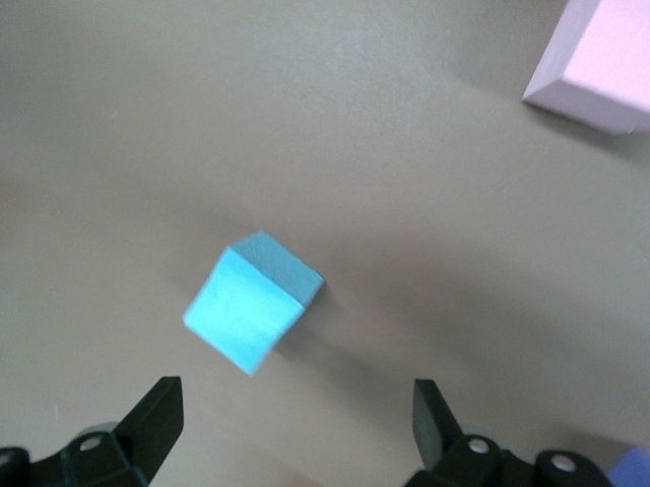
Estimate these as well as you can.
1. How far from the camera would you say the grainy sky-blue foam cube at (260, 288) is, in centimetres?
~24.3 cm
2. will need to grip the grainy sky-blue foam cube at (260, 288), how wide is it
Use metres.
~0.059 m
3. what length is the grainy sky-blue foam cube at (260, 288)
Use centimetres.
~8.5 cm
